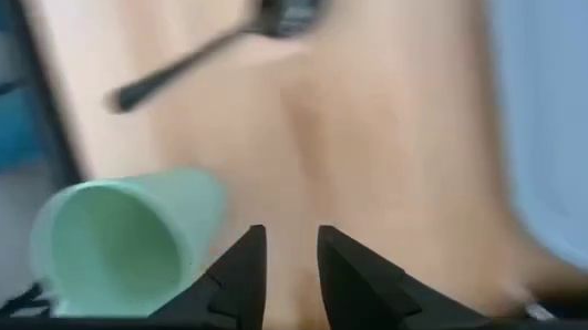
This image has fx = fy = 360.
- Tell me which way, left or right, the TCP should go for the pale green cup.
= left
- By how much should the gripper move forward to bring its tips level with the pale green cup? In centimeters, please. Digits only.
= 9.4
